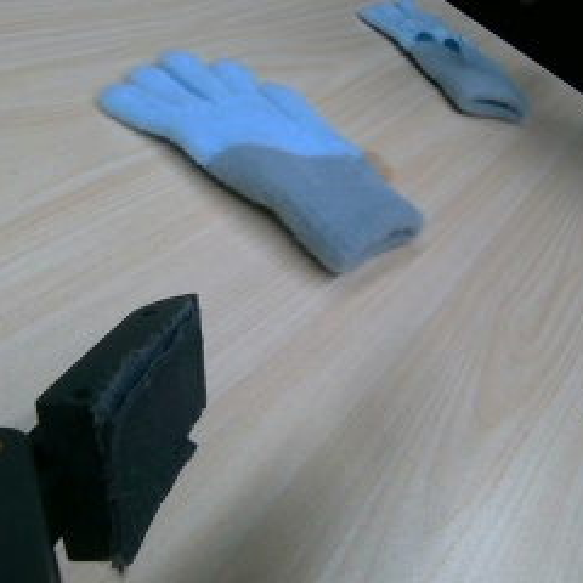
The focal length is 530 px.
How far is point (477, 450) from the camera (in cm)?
16.6
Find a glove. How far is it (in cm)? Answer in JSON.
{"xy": [246, 127], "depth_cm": 21.2}
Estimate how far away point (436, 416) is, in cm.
16.9
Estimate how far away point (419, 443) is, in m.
0.160
